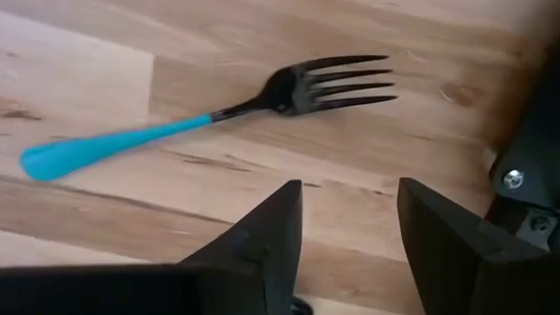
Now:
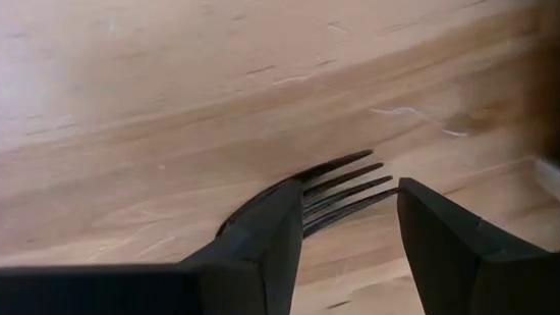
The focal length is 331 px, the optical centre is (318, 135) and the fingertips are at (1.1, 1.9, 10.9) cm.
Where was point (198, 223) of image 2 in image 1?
[262, 63]
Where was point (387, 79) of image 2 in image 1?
[423, 34]
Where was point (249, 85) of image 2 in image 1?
out of view
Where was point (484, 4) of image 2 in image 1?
[497, 21]
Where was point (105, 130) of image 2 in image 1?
out of view
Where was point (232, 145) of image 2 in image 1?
[312, 21]
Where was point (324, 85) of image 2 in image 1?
[385, 17]
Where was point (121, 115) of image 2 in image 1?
out of view
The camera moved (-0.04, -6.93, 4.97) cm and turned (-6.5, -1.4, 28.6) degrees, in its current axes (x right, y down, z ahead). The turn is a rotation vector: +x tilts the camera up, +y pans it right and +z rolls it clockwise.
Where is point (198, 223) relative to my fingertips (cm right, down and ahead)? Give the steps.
Same point in image 1: (262, 63)
Lens distortion: small
Without the rotation = (262, 63) rotated by (6.5, 1.4, -28.6) degrees = (231, 59)
Parallax in y = 59 − 223 = -164 px
Pixels from centre = 59 − 135 = -76 px
Depth = (focal length × move down − pixels from centre × move ahead) / parallax = (331 × (-6.93) − (-76) × 4.97) / (-164) = (-2293.83 − (-377.72)) / (-164) = -1916.11 / (-164) = 11.7 cm
Right of the camera = (x − centre x) × depth / focal length = (198 − 318) × 11.7 / 331 = -4.2 cm
Down from the camera = (y − centre y) × depth / focal length = (223 − 135) × 11.7 / 331 = 3.1 cm
From the fingertips = (right, down, depth) − fingertips = (-4.2, 3.1, 11.7) − (1.1, 1.9, 10.9) = (-5.3, 1.2, 0.8) cm
Between the fingers? no
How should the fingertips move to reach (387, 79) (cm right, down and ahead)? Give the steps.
Same point in image 1: (423, 34)
Lens distortion: small
Without the rotation = (423, 34) rotated by (6.5, 1.4, -28.6) degrees = (363, -51)
Parallax in y = -51 − 79 = -130 px
Pixels from centre = -51 − 135 = -186 px
Depth = (focal length × move down − pixels from centre × move ahead) / parallax = (331 × (-6.93) − (-186) × 4.97) / (-130) = (-2293.83 − (-924.42)) / (-130) = -1369.41 / (-130) = 10.5 cm
Right of the camera = (x − centre x) × depth / focal length = (387 − 318) × 10.5 / 331 = 2.2 cm
Down from the camera = (y − centre y) × depth / focal length = (79 − 135) × 10.5 / 331 = -1.8 cm
From the fingertips = (right, down, depth) − fingertips = (2.2, -1.8, 10.5) − (1.1, 1.9, 10.9) = (1.1, -3.7, -0.4) cm
Between the fingers? no
